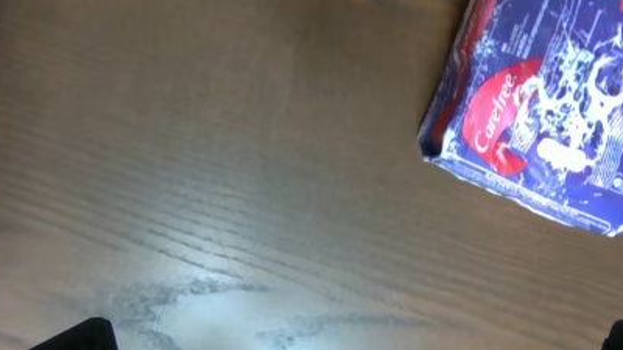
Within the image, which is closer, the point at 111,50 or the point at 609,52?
the point at 609,52

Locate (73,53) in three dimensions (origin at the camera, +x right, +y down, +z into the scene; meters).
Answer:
(-0.133, -0.069, 0.297)

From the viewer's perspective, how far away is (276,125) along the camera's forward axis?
11.99 inches

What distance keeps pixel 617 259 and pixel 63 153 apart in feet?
1.162

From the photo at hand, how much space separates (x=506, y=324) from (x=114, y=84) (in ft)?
0.936

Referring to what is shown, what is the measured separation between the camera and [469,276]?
319 millimetres

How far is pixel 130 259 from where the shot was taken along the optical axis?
0.313 m

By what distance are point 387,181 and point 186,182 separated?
4.74 inches

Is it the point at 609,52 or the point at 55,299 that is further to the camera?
the point at 55,299

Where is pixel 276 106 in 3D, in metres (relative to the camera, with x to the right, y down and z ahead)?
(-0.020, -0.041, 0.303)

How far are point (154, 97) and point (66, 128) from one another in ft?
0.174

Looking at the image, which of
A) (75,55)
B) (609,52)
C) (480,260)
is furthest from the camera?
(480,260)

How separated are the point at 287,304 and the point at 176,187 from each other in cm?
9.8

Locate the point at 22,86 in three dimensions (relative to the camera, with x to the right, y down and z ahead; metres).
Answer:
(-0.162, -0.050, 0.299)

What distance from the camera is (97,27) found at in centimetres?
29.5

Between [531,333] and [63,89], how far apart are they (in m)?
0.327

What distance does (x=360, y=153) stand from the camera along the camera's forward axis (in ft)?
1.010

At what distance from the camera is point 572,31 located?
24.3 centimetres

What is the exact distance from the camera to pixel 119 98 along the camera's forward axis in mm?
301

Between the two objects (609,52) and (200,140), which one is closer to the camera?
(609,52)

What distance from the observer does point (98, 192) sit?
307 mm

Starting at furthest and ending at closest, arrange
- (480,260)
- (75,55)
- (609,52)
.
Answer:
1. (480,260)
2. (75,55)
3. (609,52)

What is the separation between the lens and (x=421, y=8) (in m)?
0.298
